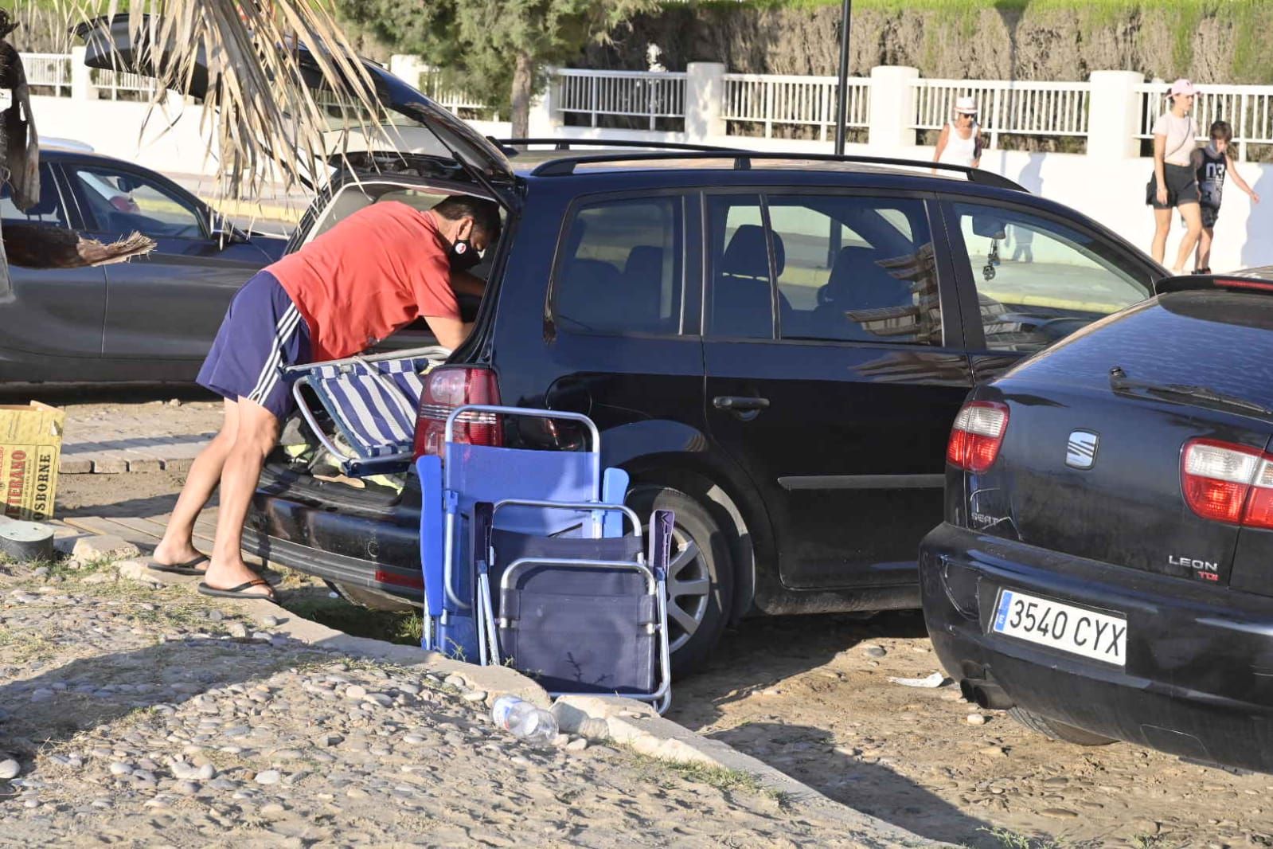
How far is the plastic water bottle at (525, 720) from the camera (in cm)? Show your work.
Opposite edges: (492, 706), (558, 734)
Actual size ≈ 20.2 cm
Apparent size = √((558 − 492)² + (734 − 706)²) = 72 px
Focal length ≈ 3410 px
Depth = focal length × actual size ÷ apparent size = 3410 × 20.2 ÷ 72 = 956.7 cm
